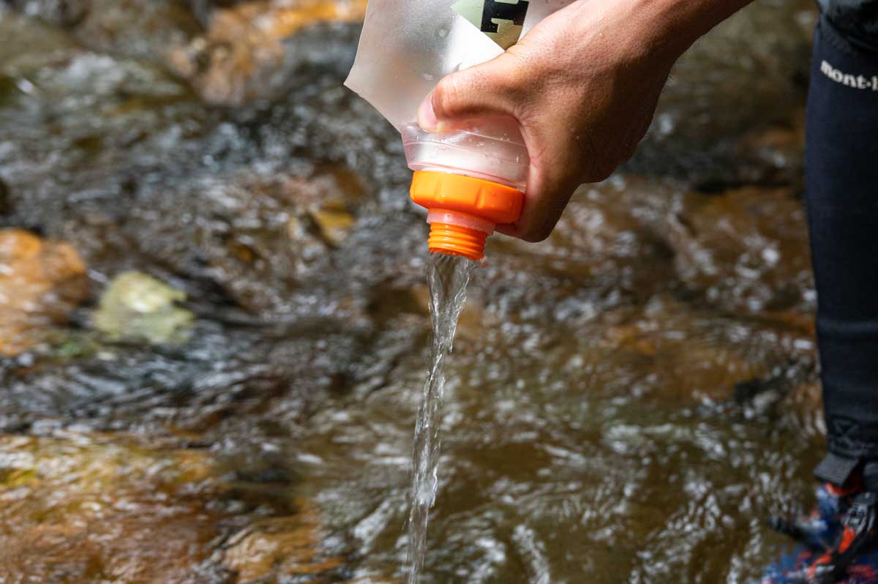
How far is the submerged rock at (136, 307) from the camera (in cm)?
298.4
